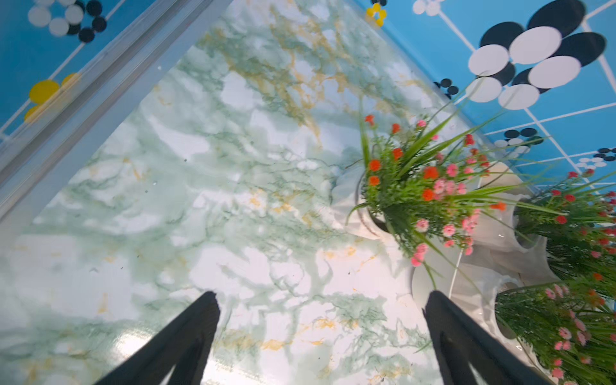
Horizontally speaking, is the white pot at x=347, y=197 right of the tool tip?
=> Yes
How far apart sideways are the gripper tips and the potted gypsophila at x=559, y=317, and in what direction (meters)? Roughly is fine.
=> 0.28 meters right
Would a 0.38 meters advance of the TCP along its approach vector fall short of the white pot at x=347, y=197?
=> No
How far ahead, along the approach direction, is the potted gypsophila at x=559, y=317 from the gripper fingers (meters)? Roughly is fine.
=> About 0.09 meters
